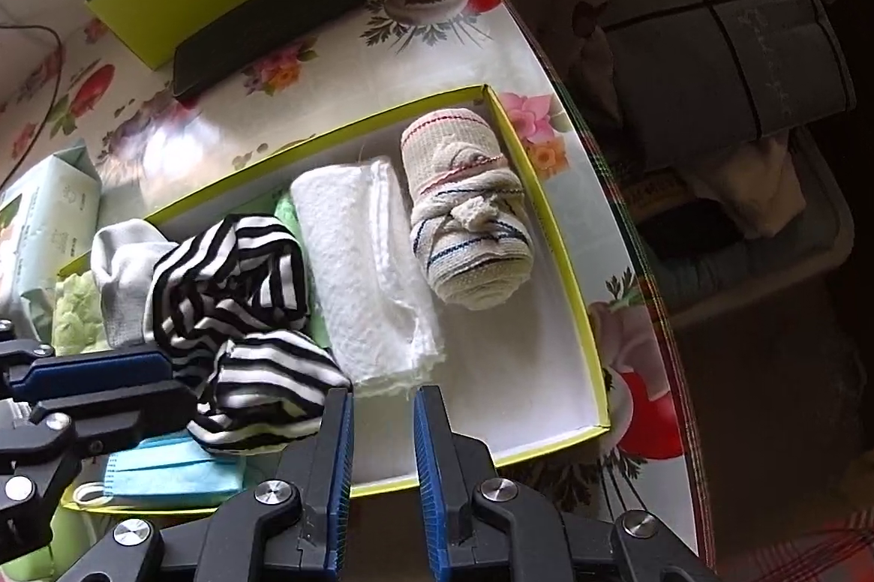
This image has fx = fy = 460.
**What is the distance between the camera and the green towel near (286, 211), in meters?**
Depth: 0.21 meters.

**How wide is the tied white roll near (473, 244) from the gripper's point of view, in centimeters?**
Somewhere near 4 centimeters.

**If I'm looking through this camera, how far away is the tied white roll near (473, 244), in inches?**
The camera is 6 inches from the tied white roll near (473, 244).

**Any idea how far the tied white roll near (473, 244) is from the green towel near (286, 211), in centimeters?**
roughly 9 centimeters

